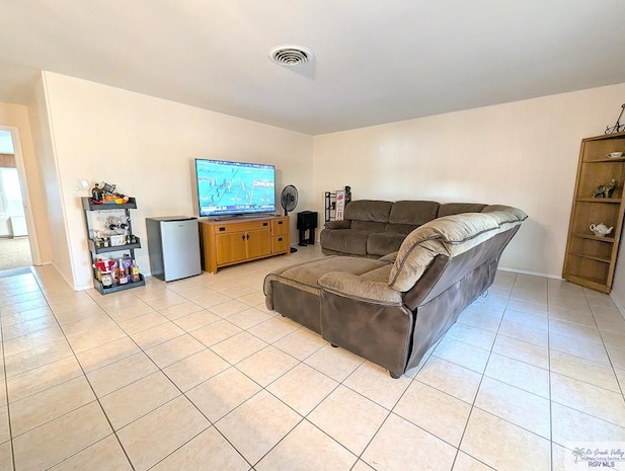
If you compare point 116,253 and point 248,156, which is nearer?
point 116,253

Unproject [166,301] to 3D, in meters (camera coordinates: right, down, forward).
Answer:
(-1.52, 0.69, 2.81)

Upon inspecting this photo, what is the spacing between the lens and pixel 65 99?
9.20 feet

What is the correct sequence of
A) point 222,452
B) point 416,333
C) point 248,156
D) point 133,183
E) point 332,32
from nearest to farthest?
point 222,452, point 416,333, point 332,32, point 133,183, point 248,156

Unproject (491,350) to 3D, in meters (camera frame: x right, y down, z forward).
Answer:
(1.31, 0.84, 1.94)

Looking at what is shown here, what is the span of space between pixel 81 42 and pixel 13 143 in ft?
9.49

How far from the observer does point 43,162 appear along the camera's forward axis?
11.2ft

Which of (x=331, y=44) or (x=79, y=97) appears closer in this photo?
(x=331, y=44)

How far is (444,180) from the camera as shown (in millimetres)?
4143

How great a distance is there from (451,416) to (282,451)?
0.87 meters

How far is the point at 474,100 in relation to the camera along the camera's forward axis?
341cm

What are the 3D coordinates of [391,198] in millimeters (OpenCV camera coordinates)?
(1420, -676, 4755)

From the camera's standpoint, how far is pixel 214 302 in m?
2.79

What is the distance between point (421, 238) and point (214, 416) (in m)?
1.41

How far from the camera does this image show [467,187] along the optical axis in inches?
155

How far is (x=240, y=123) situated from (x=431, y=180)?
324cm

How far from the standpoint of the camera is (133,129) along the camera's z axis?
328 cm

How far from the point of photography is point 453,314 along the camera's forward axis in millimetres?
2001

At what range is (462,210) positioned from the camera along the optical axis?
12.0 ft

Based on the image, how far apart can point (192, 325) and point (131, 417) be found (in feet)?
3.06

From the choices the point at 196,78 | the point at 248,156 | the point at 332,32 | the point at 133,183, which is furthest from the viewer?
the point at 248,156

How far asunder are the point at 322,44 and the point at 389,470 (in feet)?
8.76

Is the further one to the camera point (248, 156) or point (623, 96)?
point (248, 156)
